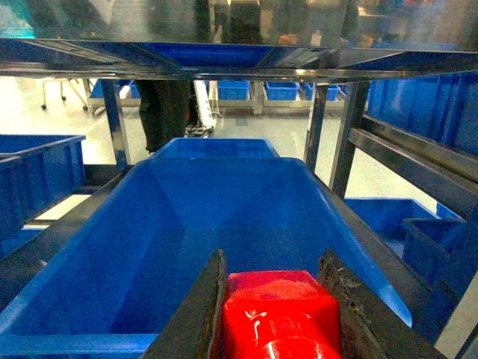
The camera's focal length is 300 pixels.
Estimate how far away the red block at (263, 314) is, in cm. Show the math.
Physical span ≈ 2.8 cm
Edges: (223, 314), (338, 314)
Span in pixels = 338 - 223 = 115 px
Depth = focal length * physical span / span in pixels = 300 * 2.8 / 115 = 7.3 cm
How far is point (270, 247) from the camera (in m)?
0.605
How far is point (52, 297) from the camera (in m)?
0.282
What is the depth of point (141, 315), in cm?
44.1
